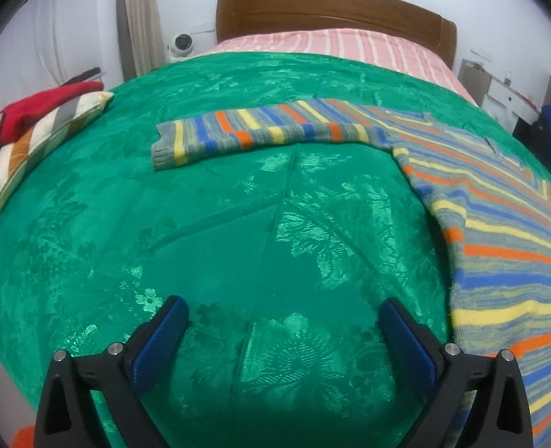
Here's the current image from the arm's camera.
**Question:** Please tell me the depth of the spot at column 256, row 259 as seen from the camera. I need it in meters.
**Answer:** Roughly 0.116 meters from the viewpoint.

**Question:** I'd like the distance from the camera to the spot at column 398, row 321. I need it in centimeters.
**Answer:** The spot at column 398, row 321 sits about 7.9 centimeters away.

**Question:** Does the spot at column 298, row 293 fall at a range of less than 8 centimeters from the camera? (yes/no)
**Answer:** No

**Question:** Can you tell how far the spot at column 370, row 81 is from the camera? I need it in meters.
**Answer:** I'd estimate 0.474 meters.

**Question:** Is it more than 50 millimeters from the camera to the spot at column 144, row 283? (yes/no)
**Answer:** Yes

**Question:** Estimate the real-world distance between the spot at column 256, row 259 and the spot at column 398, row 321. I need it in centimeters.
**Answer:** About 7.4 centimeters.

